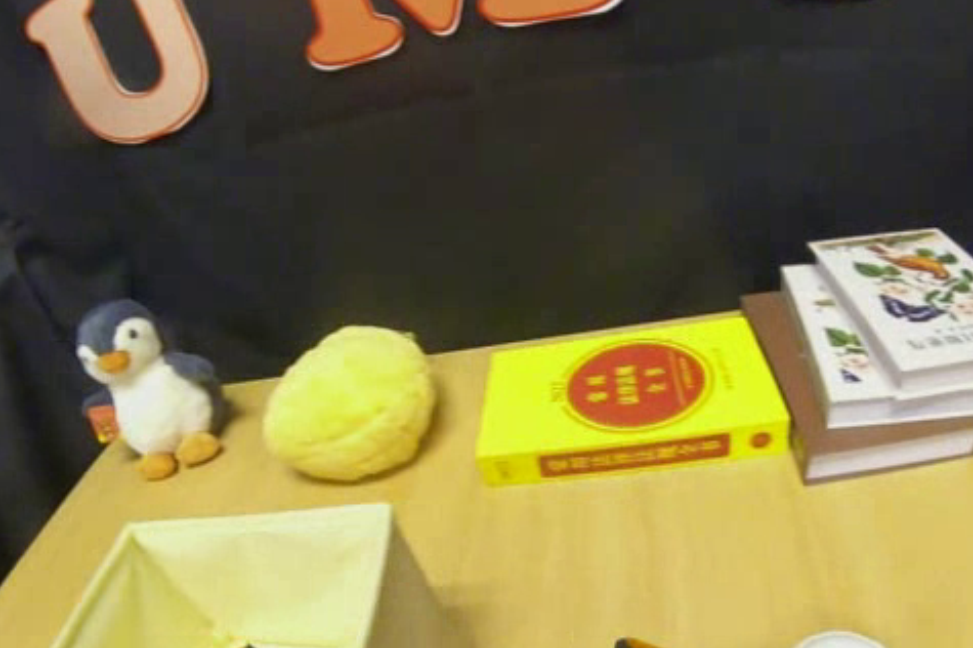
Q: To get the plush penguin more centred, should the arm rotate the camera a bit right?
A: no
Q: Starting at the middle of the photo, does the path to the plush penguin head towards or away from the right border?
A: away from
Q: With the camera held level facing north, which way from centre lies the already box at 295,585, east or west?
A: west
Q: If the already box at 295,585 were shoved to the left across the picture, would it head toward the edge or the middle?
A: the edge
